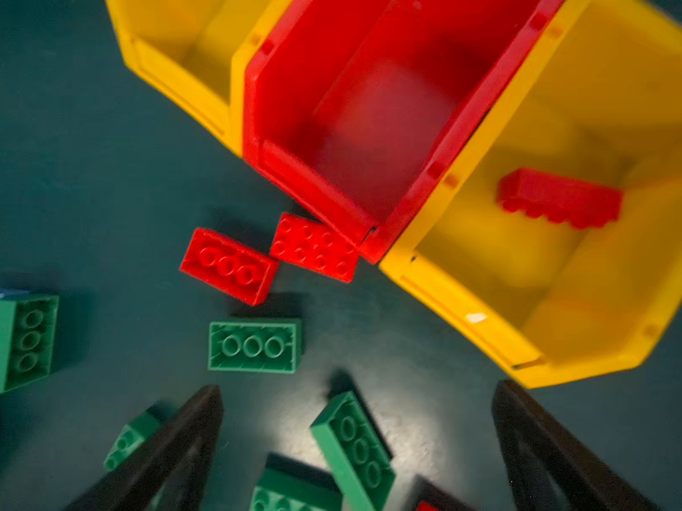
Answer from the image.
In this picture, how far from the camera is the surface at (84, 274)?
Answer:
Estimated at 0.251 m.
Does the surface at (503, 262) appear closer to the camera than the surface at (157, 353) in this picture? True or false?
Answer:
true
If I'm looking through this camera, how far away is the surface at (390, 307)?
Answer:
Looks like 0.225 m.
Does the camera see the surface at (634, 35) at a greater distance than the surface at (165, 228)? True or false?
Answer:
false
What's the 3D distance the surface at (89, 221) to the surface at (634, 35)?
Answer:
It comes to 0.402 m.
depth of the surface at (89, 221)
Answer:
I'd estimate 0.251 m.
